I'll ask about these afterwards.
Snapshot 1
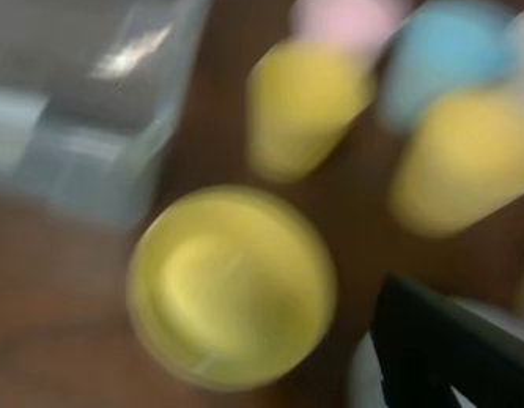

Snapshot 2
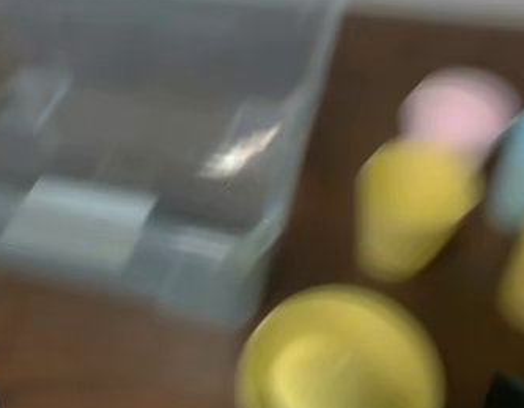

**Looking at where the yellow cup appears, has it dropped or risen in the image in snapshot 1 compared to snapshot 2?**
risen

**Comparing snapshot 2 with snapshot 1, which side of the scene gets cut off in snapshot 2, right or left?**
right

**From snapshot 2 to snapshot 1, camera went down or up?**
down

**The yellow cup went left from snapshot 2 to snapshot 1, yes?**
yes

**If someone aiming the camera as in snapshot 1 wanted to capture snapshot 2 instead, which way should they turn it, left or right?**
left

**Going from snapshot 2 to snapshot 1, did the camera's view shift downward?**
yes

